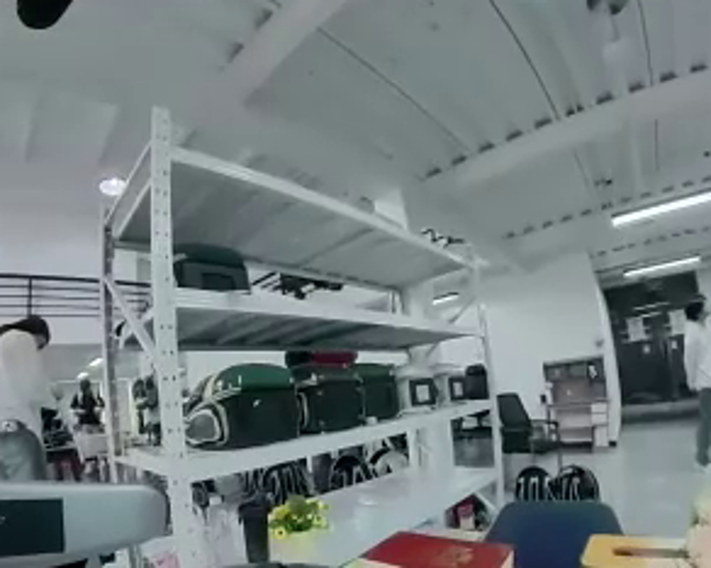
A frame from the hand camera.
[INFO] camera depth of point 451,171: 3.2 meters
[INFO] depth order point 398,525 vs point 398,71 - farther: Point 398,71
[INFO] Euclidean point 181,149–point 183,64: 1.1 meters
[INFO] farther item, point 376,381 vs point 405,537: Point 376,381
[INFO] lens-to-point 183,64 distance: 1.7 meters
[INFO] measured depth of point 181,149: 1.0 meters
